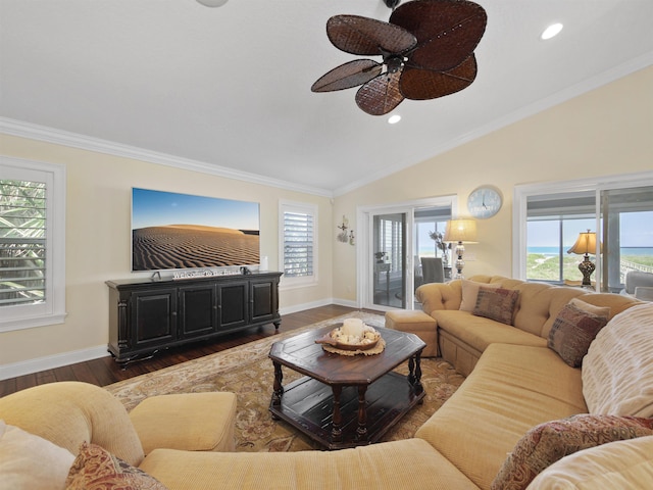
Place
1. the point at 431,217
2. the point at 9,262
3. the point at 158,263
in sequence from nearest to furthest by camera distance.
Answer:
the point at 9,262 < the point at 158,263 < the point at 431,217

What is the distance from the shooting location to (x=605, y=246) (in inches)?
128

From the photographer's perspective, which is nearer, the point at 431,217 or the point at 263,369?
the point at 263,369

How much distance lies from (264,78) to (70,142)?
7.17 ft

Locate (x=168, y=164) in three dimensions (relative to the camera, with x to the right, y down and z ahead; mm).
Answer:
(-2037, -1035, 3617)

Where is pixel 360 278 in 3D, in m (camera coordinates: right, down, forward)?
(0.67, 0.65, 5.52)

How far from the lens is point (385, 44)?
1393 millimetres

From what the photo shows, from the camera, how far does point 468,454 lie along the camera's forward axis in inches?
42.8

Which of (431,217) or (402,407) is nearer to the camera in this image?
(402,407)

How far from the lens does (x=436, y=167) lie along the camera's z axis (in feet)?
14.7

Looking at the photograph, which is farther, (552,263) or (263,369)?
(552,263)

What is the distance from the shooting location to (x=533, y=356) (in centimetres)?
202

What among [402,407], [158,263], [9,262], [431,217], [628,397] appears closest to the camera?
[628,397]

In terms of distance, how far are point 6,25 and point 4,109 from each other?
106 centimetres

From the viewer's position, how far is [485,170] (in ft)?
13.1

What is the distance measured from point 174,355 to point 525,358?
3.38m

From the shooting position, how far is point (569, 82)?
10.5ft

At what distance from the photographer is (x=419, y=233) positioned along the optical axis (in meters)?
4.95

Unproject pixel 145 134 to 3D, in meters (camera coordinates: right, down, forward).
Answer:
(-1.99, -1.22, 3.07)

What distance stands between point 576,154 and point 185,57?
4.22 meters

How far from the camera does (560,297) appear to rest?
2.53m

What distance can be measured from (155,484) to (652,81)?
16.1ft

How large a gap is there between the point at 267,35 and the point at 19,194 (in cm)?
276
